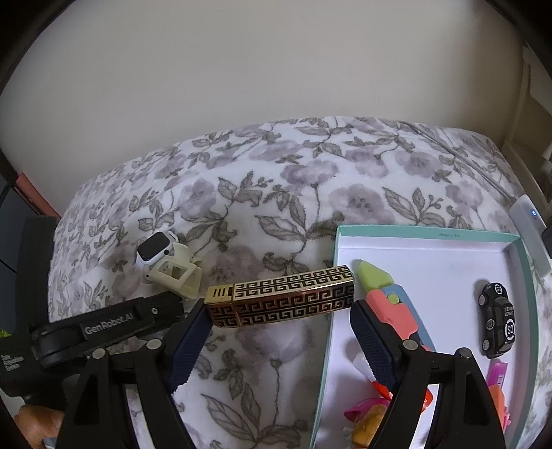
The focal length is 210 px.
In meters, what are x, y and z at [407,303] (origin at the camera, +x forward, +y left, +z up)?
(0.136, -0.097, -0.045)

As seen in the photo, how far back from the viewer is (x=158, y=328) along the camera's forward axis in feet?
0.533

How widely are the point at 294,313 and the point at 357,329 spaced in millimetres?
34

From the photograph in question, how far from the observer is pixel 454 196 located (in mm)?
195

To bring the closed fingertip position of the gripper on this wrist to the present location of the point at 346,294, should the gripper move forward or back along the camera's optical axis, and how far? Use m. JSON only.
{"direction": "back", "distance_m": 0.025}

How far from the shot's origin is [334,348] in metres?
0.151

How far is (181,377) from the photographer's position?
0.203ft

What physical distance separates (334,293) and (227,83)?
0.389 meters

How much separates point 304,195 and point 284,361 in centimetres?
17.4

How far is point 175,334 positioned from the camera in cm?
7.3

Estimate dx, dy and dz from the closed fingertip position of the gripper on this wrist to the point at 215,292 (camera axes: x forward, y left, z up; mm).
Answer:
(-22, 35, 11)

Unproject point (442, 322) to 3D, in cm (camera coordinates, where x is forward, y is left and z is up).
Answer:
(13.5, -14.2, -6.9)

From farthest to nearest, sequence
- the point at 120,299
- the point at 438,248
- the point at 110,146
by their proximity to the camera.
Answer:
the point at 110,146 > the point at 120,299 > the point at 438,248

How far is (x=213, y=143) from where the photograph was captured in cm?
35.1

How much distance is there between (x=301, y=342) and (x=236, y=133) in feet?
1.167

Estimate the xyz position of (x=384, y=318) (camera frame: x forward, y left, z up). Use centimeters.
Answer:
(12.8, -7.2, -5.2)

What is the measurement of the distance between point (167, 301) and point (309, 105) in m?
0.365

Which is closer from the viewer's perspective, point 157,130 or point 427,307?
point 427,307

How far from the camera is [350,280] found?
0.101 meters

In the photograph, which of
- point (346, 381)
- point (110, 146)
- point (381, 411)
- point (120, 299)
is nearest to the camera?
point (381, 411)

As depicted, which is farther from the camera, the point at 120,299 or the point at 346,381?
the point at 120,299

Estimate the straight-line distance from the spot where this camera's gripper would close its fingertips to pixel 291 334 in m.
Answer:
0.055

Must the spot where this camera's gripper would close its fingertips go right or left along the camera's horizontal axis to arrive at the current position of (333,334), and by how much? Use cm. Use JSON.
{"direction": "right", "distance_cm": 4.2}

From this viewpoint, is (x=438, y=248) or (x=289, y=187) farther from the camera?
(x=289, y=187)

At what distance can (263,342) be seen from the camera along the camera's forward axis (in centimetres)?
16.8

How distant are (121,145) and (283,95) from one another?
0.455 meters

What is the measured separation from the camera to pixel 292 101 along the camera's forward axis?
1.032ft
